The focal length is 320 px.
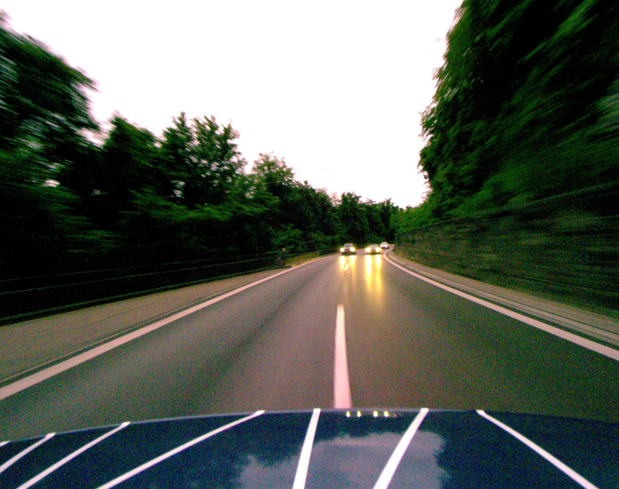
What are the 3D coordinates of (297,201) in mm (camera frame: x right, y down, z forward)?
(-2088, -7832, 58725)

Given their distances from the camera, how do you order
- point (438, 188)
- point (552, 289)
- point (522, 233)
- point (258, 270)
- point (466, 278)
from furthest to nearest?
point (438, 188)
point (258, 270)
point (466, 278)
point (522, 233)
point (552, 289)

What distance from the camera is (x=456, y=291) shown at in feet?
35.1

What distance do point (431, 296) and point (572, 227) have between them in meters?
4.13

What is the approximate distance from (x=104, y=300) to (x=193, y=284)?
4639 mm

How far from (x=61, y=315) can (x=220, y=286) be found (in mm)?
5802

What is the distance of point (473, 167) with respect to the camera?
87.4 ft

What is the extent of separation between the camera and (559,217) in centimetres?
713

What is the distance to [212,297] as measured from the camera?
1088 cm

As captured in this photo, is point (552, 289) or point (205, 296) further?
point (205, 296)

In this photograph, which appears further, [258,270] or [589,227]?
[258,270]

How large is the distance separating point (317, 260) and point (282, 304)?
23.5 metres

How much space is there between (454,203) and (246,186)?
69.7 ft

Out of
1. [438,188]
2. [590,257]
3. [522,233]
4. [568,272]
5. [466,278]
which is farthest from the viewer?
[438,188]

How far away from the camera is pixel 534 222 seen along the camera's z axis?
8119mm

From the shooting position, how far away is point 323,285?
13055 millimetres

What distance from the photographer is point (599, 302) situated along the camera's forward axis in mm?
5953

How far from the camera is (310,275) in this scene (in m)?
17.5

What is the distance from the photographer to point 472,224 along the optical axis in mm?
12058

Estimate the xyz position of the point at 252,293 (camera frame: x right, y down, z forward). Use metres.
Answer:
(-2.03, 1.76, 11.41)

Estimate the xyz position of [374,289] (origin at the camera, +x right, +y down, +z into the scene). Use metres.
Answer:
(2.41, 1.67, 11.62)

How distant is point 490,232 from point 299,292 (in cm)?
690

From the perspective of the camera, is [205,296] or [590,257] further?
[205,296]
